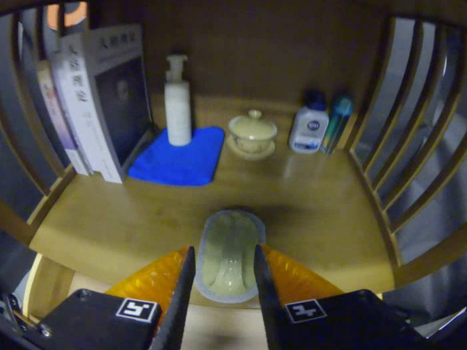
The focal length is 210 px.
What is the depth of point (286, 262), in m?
0.116
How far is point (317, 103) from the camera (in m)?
0.333
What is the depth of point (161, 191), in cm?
31.1
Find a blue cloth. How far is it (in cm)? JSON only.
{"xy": [169, 165], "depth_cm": 33.6}
